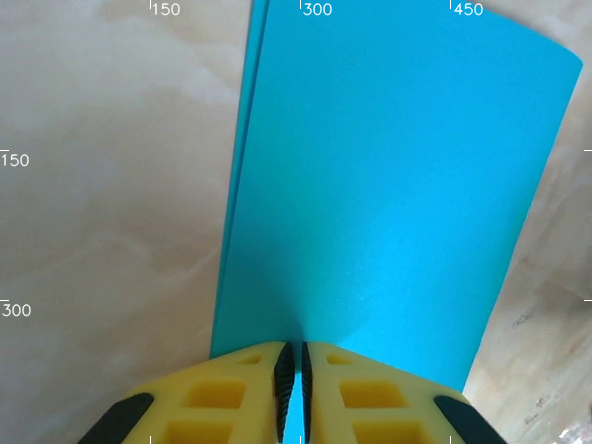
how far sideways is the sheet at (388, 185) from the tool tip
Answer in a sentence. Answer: For the fingers to line up with the sheet at (388, 185), the hand should shift 0.9 inches right.
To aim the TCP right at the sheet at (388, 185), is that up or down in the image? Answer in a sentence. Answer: In the camera picture, the vertical way to aim at the sheet at (388, 185) is up.
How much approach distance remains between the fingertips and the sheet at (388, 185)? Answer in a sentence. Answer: The axial distance from the jaws to the sheet at (388, 185) is 0.6 inches.
